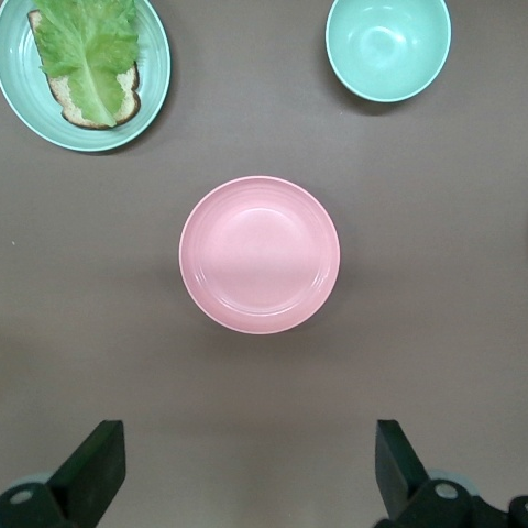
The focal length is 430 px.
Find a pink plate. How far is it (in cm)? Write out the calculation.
Position in the image: (261, 253)
Edge pixels: (178, 255), (340, 255)
Size in pixels = 340 - 178 = 162 px
True size: about 20.0 cm
Depth = focal length * true size / size in pixels = 430 * 20.0 / 162 = 53.1 cm
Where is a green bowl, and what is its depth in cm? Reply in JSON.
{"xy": [387, 46], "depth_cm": 49.5}
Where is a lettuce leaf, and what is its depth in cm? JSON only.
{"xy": [89, 48], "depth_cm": 47.2}
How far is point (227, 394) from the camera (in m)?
0.59
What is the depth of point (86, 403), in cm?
59.0
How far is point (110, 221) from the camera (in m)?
0.54
